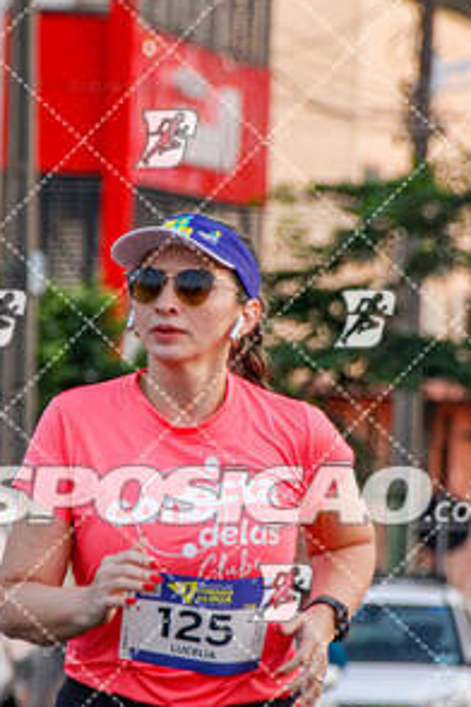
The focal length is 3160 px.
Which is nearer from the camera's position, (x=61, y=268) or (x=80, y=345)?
(x=80, y=345)

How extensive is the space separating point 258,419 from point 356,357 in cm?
898

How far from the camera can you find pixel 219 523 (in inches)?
236

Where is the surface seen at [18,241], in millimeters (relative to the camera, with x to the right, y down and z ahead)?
(-1250, -642, 18149)

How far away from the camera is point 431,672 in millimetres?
20280

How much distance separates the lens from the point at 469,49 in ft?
116

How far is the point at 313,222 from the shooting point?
23978mm

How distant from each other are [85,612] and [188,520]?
0.38 metres

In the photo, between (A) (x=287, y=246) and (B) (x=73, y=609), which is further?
(A) (x=287, y=246)

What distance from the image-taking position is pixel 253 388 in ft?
20.3

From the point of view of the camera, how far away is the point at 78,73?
30106 millimetres

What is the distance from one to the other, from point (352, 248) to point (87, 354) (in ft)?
15.9

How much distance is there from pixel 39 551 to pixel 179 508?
0.90ft

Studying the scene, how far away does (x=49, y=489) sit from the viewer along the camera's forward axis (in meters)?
5.78

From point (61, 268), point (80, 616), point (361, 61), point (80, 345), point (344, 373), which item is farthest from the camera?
point (361, 61)

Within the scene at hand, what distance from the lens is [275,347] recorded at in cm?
1868

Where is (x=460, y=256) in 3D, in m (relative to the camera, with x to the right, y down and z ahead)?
(1.44, -0.62, 20.26)

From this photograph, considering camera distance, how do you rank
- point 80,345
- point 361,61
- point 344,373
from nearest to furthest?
1. point 344,373
2. point 80,345
3. point 361,61

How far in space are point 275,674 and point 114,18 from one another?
82.6ft

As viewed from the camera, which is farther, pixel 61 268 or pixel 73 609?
pixel 61 268

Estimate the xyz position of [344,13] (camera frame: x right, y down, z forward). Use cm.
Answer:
(132, -411, 3831)

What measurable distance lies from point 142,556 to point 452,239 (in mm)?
15191

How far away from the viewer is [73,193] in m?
29.8
